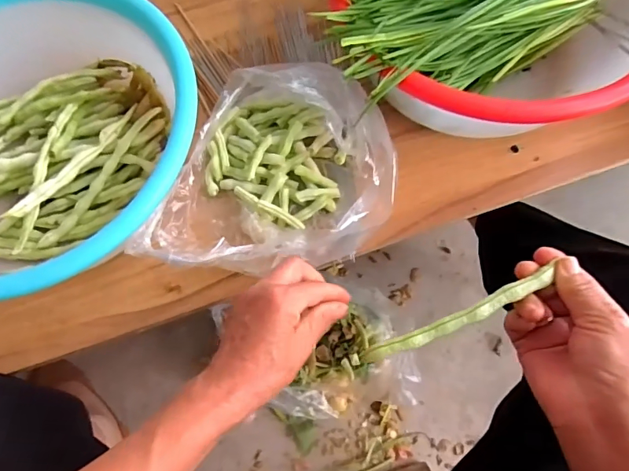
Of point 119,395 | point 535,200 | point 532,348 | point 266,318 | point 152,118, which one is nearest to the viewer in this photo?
point 266,318

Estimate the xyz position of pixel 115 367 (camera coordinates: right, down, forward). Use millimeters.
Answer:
(-336, 223, 712)

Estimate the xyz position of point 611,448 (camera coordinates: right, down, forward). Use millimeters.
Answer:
(176, 128, 273)

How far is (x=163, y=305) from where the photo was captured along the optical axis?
1.550 ft

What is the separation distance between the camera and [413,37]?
442 millimetres

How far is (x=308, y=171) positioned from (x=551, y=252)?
0.26 meters

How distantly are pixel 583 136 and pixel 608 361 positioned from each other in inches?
13.75

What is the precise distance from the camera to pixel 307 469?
68.0 centimetres

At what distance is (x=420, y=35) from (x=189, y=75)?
22.9cm

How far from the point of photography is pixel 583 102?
0.44 meters

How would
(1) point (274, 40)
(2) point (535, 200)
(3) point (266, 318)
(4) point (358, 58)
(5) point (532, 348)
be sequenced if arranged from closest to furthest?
(3) point (266, 318) < (5) point (532, 348) < (4) point (358, 58) < (1) point (274, 40) < (2) point (535, 200)

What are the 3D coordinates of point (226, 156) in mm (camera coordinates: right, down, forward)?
(-104, -92, 517)

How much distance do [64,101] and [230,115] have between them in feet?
0.65

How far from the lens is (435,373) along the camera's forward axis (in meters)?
0.74

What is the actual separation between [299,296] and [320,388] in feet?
1.26

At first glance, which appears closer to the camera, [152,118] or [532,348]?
[532,348]

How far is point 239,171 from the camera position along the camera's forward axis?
0.52 m

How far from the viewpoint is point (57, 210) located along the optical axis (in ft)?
1.63

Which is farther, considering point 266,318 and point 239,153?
point 239,153

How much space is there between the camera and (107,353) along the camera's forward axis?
705mm

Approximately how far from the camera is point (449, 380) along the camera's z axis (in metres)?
0.73

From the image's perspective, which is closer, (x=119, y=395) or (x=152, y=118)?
(x=152, y=118)

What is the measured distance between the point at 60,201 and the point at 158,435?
0.35 meters
